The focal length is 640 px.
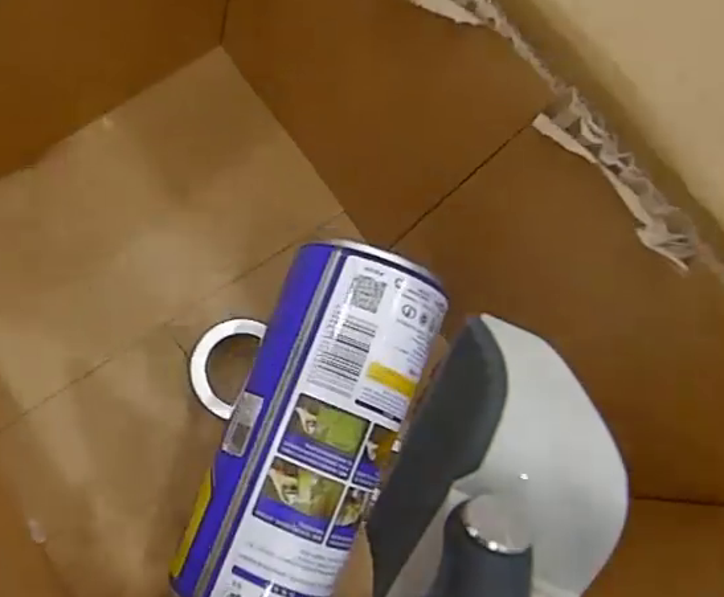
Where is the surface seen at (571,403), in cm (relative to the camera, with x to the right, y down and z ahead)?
(2.8, 1.5, 10.1)

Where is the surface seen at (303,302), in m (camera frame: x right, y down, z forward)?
(-0.021, 0.004, 0.242)

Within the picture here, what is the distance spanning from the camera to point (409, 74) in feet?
0.838

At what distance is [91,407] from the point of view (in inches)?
11.89

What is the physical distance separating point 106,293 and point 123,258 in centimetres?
2.0

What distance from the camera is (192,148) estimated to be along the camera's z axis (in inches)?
13.40

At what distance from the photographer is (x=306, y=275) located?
24.6 centimetres

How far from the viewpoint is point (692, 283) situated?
0.713 ft

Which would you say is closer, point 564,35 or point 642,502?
point 564,35

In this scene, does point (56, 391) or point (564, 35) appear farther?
point (56, 391)

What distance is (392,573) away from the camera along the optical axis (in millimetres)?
96

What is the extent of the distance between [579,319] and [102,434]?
0.695ft

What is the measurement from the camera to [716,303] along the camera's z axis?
215 mm

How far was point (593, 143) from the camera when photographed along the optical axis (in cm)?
21.2

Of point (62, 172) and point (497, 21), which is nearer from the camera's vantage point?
point (497, 21)

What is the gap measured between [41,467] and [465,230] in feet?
0.729

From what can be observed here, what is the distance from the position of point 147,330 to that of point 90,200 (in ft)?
0.250
